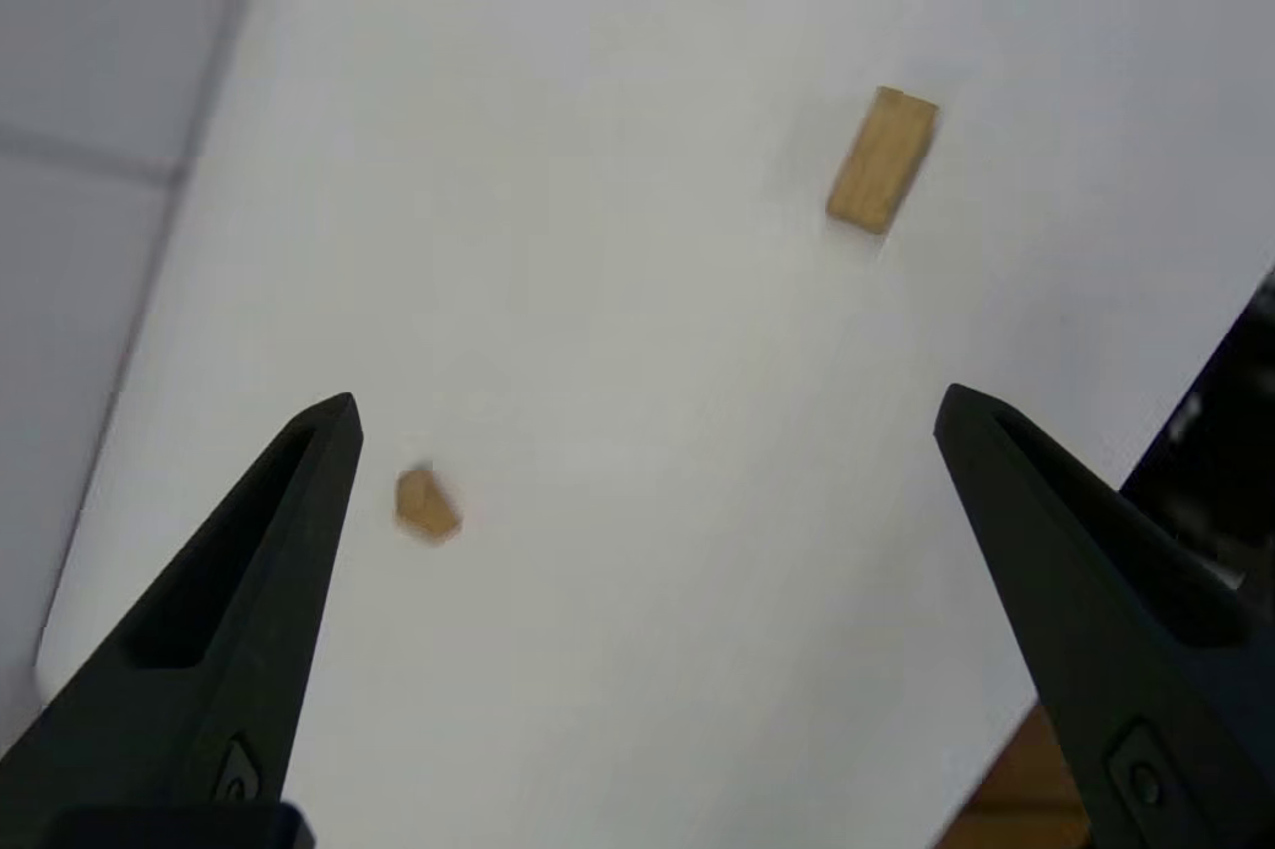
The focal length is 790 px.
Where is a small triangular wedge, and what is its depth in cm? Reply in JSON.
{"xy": [427, 502], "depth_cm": 49.2}
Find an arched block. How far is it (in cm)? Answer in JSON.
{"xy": [883, 161], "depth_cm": 36.4}
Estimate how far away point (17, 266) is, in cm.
45.1
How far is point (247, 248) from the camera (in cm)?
50.5
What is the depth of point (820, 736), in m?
0.449
